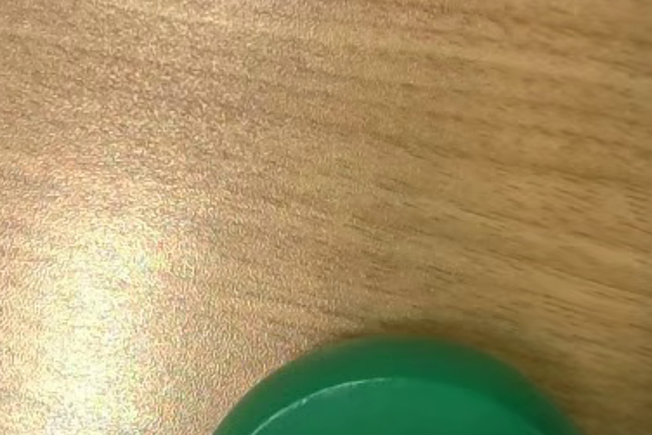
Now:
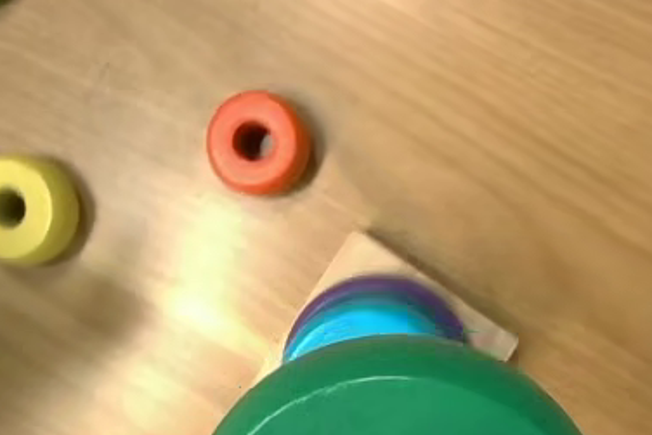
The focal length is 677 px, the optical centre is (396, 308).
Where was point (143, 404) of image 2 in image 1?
out of view
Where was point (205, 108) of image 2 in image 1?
out of view
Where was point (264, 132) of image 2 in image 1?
out of view
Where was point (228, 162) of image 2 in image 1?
out of view
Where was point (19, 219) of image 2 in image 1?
out of view
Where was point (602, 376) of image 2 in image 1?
out of view
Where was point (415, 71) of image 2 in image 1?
out of view
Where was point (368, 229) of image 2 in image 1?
out of view
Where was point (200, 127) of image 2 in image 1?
out of view
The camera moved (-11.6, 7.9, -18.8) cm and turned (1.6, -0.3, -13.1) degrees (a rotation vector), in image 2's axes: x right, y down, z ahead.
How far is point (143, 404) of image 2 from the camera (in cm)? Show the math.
Match in image 1: out of view, so can't triangulate
Depth ~ 31.3 cm
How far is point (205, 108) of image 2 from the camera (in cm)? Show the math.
Match in image 1: out of view, so can't triangulate
Depth ~ 29.7 cm
